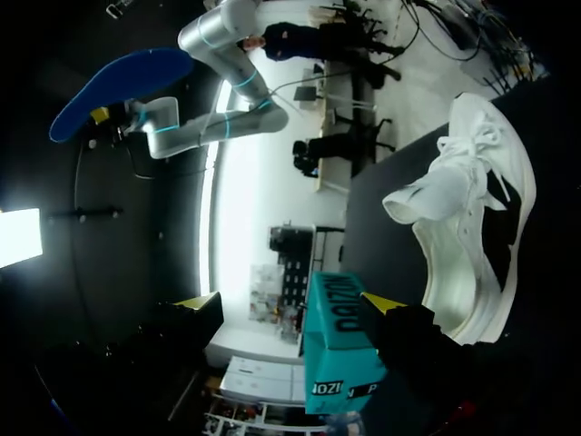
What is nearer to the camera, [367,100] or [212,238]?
[367,100]

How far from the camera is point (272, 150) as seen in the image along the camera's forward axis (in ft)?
10.315

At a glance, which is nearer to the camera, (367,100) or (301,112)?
(367,100)

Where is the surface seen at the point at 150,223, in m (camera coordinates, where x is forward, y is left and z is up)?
(2.445, 2.231, -0.017)

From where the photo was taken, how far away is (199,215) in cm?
272.8

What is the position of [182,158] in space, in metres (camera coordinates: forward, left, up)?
(2.832, 1.908, 1.124)

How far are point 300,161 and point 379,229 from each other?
2.732 meters

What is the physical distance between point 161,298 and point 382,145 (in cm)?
416.3

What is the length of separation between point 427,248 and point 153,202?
3312 millimetres

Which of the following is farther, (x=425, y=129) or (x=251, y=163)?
(x=251, y=163)

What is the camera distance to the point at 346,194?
3.148 m

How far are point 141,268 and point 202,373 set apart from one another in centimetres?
256.6

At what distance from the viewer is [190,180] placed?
2999 millimetres

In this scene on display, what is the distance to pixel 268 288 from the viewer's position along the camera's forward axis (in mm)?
3000

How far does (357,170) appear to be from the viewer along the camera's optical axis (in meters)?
3.097

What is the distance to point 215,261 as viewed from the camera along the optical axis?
11.153 ft

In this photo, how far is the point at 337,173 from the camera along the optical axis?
3152 mm

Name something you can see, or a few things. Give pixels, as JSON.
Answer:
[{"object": "sneaker", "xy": [473, 228]}]
